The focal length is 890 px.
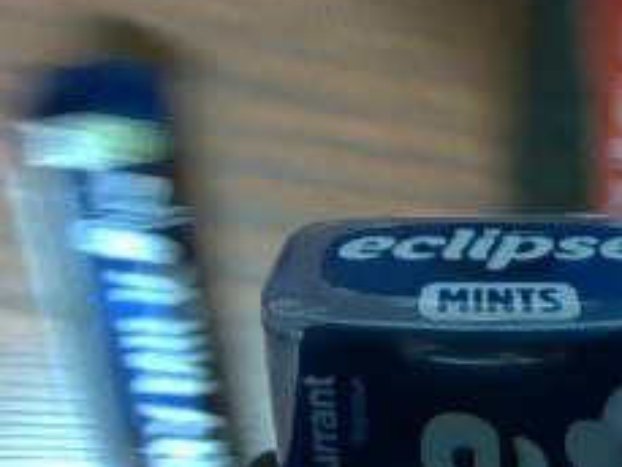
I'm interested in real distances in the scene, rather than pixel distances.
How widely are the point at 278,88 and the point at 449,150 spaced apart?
1.89 inches

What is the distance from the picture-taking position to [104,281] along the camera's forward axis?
219 mm

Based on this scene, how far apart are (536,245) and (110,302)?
0.510 feet

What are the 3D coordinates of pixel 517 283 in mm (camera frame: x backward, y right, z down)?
(-74, 18, 4)

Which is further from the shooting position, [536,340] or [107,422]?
[107,422]

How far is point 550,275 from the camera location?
7.5 centimetres

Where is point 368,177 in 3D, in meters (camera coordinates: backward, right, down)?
(-0.238, 0.016, -0.015)

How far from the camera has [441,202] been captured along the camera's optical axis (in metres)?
0.238

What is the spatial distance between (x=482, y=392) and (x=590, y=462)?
1.1 centimetres

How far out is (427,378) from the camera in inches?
2.82

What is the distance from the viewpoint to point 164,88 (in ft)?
0.751

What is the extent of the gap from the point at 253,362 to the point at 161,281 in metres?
0.042

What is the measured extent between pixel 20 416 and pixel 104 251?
61mm

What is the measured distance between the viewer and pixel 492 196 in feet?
0.779

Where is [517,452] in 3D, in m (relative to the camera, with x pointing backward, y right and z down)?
(-0.072, 0.017, 0.018)

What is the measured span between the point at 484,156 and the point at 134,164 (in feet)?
0.294

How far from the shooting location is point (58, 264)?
244 mm

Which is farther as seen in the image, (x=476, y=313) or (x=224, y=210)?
(x=224, y=210)

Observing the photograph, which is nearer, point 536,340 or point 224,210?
point 536,340

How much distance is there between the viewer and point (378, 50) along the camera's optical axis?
234 millimetres

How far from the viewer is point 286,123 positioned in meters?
0.237
